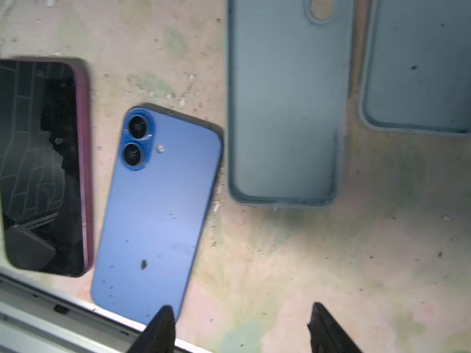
Question: If I draw an arrow from the gripper to the blue phone, does it point left or right?
Answer: Left.

Question: If I draw an arrow from the blue phone to the gripper, does it point right or left?
Answer: Right.

